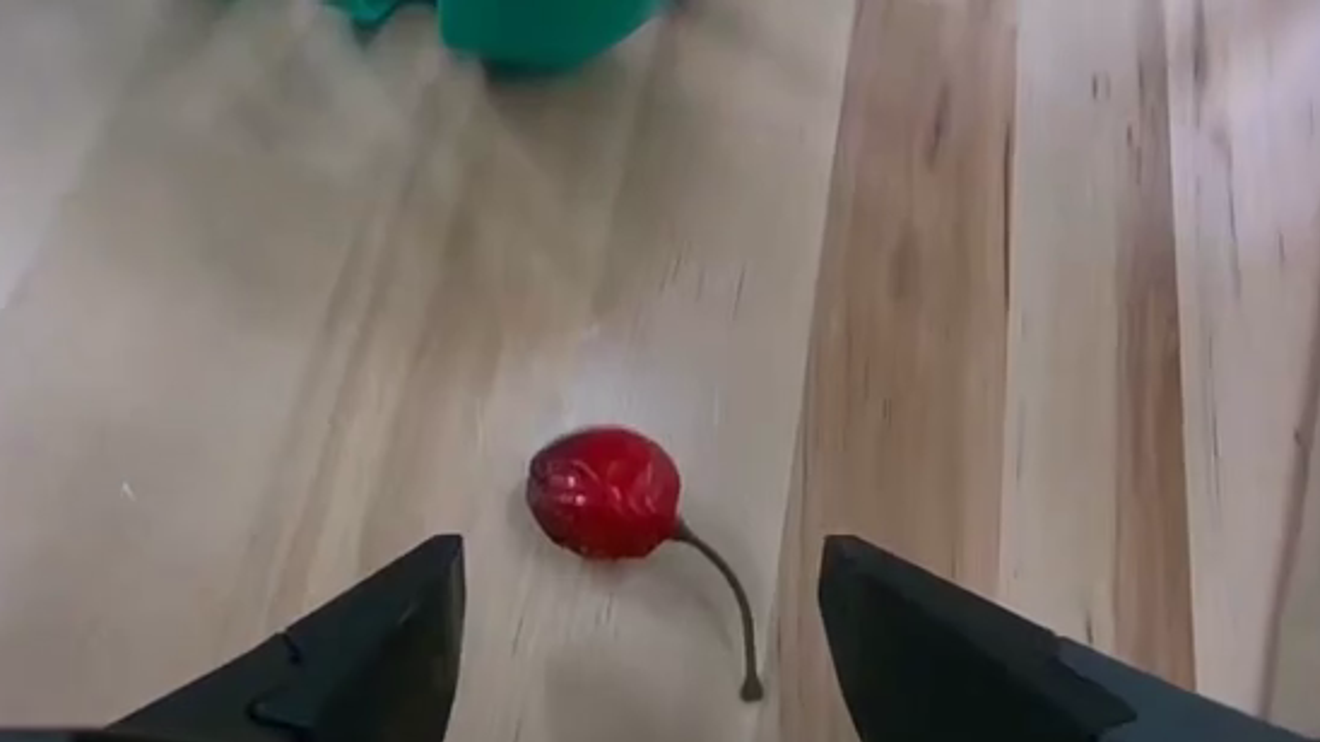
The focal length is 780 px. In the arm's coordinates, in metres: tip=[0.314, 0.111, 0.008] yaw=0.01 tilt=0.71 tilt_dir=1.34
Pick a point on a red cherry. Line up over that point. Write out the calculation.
Red cherry: pixel (603, 490)
Going straight down, the gripper lands at: (623, 599)
Offset right in the image: about -0.006 m
Offset up in the image: about 0.014 m
Image right, in the arm's axes = (cos(yaw), sin(yaw)) = (cos(0.01), sin(0.01)) = (1.000, 0.010)
Image up, in the arm's axes = (-sin(yaw), cos(yaw)) = (-0.010, 1.000)
Move = offset right * image right + offset up * image up = -0.006 * (1.000, 0.010) + 0.014 * (-0.010, 1.000) = (-0.006, 0.014) m
Target = tip + move = (0.314, 0.111) + (-0.006, 0.014) = (0.308, 0.125) m
Distance to move = sqrt((-0.006)^2 + 0.014^2) = 0.015 m
Lined up before moving (within 0.02 m)? 0.015 < 0.02, so yes
